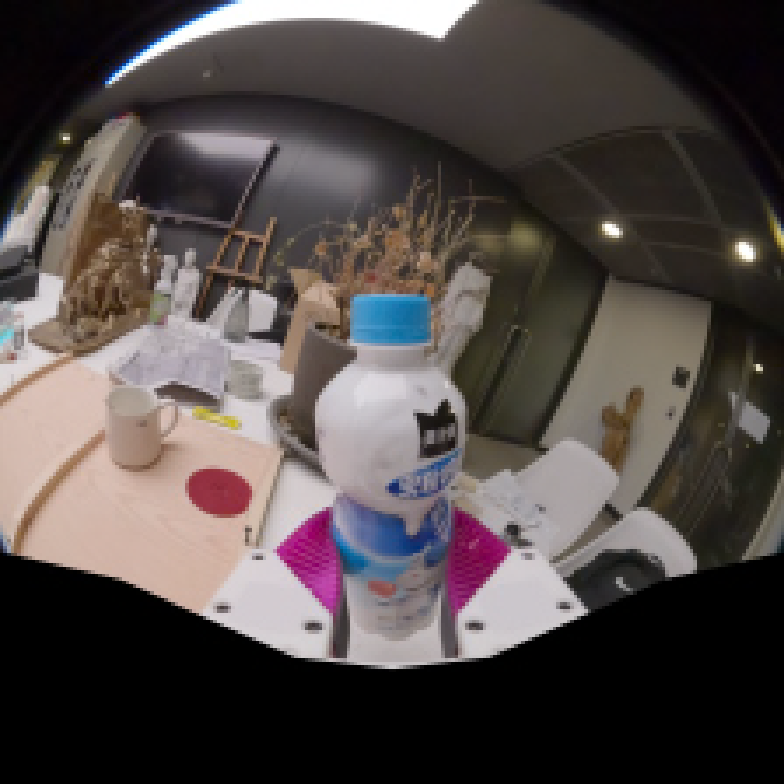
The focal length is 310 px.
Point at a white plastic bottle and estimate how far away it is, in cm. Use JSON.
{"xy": [390, 425], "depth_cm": 8.4}
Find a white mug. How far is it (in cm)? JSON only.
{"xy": [134, 435], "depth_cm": 25.9}
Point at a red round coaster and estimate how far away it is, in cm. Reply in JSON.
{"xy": [222, 495], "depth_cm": 32.2}
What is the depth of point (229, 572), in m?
0.220
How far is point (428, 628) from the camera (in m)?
0.253
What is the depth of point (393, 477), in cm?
8.6
